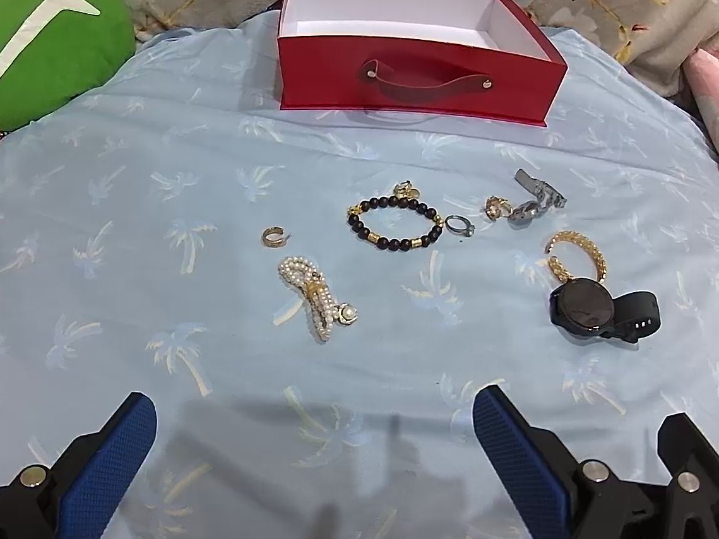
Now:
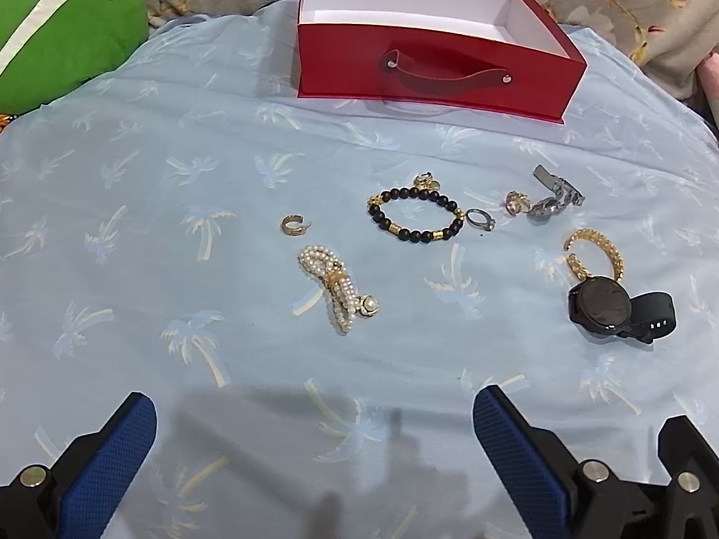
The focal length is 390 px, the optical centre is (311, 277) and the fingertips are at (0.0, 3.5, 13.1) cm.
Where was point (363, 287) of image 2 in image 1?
[342, 296]
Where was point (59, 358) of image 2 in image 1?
[51, 369]
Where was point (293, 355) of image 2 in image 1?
[274, 364]
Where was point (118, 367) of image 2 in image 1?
[107, 376]
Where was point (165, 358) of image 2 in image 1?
[151, 368]
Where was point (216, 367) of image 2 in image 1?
[199, 376]
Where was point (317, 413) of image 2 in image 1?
[297, 420]
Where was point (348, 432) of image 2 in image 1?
[327, 438]
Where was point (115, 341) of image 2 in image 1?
[103, 352]
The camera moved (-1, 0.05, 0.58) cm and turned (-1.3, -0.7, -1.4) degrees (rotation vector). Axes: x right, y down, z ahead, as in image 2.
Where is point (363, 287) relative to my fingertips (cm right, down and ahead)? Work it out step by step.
Match in image 1: (342, 296)
Lens distortion: small
With the camera's turn undone = (342, 296) rotated by (1.3, 0.7, 1.4) degrees = (346, 288)
Shift in x = 346 − 363 = -17 px
Pixels from centre = 346 − 311 = 35 px
Depth = (focal length × move right − pixels from centre × move ahead) ÷ shift = (390 × (-1) − 35 × 0.58) ÷ (-17) = (-390 − 20.3) ÷ (-17) = -410.3 ÷ (-17) = 24.1 cm
Right of the camera = (x − centre x) × depth ÷ focal length = (363 − 311) × 24.1 ÷ 390 = 3.2 cm
Down from the camera = (y − centre y) × depth ÷ focal length = (287 − 277) × 24.1 ÷ 390 = 0.6 cm
Offset = (right, down, depth) − fingertips = (3.2, 0.6, 24.1) − (0.0, 3.5, 13.1) = (3.2, -2.9, 11.0) cm
Would the fingertips close on that exact spot? no
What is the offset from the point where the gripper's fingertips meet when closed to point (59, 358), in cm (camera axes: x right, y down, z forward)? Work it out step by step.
Match in image 1: (51, 369)
Lens distortion: too large to triangulate
Estimated depth ≈ 21.6 cm
Right of the camera ≈ -16.7 cm
Down from the camera ≈ 5.3 cm
Offset = (right, down, depth) − fingertips = (-16.7, 5.3, 21.6) − (0.0, 3.5, 13.1) = (-16.7, 1.8, 8.5) cm
Would the fingertips close on that exact spot? no
